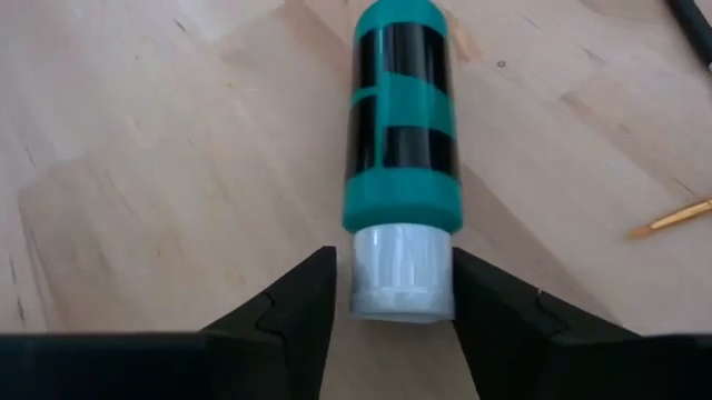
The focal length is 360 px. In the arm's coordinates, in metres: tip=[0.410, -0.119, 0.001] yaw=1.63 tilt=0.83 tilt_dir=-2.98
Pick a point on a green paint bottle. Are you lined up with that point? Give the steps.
Green paint bottle: pixel (403, 122)
Going straight down, the gripper lands at: (392, 266)
Error right in the image ~ 0.005 m
Error up in the image ~ 0.029 m
Image right, in the arm's axes = (cos(yaw), sin(yaw)) = (cos(1.63), sin(1.63)) = (-0.059, 0.998)
Image up, in the arm's axes = (-sin(yaw), cos(yaw)) = (-0.998, -0.059)
Move = error right * image right + error up * image up = 0.005 * (-0.059, 0.998) + 0.029 * (-0.998, -0.059) = (-0.029, 0.003) m
Goal = tip + move = (0.410, -0.119) + (-0.029, 0.003) = (0.381, -0.116) m
Length of the move = sqrt((-0.029)**2 + 0.003**2) = 0.029 m
Lined up (within 0.02 m)? 0.029 >= 0.02, so no
